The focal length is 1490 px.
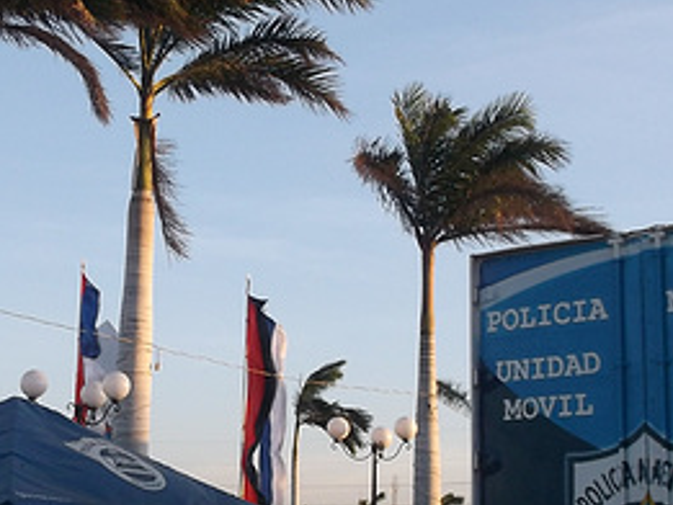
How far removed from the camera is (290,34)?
62.0 ft

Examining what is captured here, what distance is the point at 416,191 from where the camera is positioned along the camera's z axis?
22.2 m

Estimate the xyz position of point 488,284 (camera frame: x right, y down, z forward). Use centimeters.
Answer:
(105, 23, 1043)

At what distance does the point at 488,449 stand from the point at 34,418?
11.5ft

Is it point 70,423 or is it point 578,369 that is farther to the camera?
point 70,423

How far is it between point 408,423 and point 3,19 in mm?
9497

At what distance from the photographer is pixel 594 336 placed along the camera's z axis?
9.78 meters

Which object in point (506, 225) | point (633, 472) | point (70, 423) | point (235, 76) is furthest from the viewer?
point (506, 225)

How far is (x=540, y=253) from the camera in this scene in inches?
401

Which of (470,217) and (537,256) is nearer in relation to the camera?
(537,256)

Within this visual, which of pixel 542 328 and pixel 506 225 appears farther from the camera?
pixel 506 225

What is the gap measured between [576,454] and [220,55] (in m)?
10.1

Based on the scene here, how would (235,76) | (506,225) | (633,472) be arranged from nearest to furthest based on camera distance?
1. (633,472)
2. (235,76)
3. (506,225)

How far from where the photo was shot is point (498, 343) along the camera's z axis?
33.6 ft

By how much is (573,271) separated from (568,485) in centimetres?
141

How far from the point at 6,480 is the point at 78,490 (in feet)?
1.84

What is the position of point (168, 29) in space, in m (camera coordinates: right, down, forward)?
(-1.99, -2.65, 17.64)

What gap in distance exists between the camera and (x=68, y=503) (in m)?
9.74

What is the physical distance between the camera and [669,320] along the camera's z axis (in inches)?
373

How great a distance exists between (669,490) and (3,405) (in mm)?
5028

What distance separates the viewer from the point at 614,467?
31.1 ft

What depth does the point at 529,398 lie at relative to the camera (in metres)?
9.99

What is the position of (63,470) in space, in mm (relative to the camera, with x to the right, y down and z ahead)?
(-1926, 1535, 10363)
